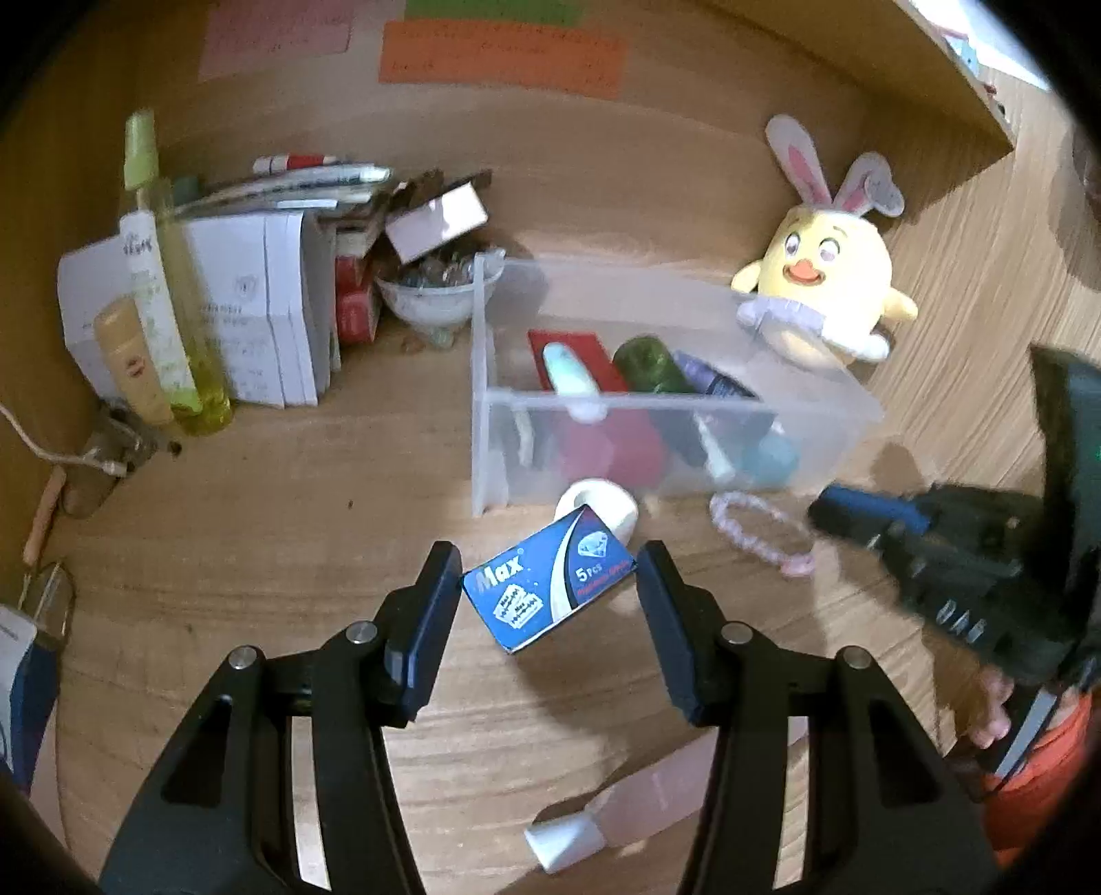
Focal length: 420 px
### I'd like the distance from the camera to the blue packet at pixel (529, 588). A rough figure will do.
4 inches or so.

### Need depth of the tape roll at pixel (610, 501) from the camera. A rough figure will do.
The depth is 8 inches.

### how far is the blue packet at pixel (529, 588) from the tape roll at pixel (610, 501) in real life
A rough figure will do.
Close to 4 inches.

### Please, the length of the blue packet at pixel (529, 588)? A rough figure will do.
That's around 2 inches.

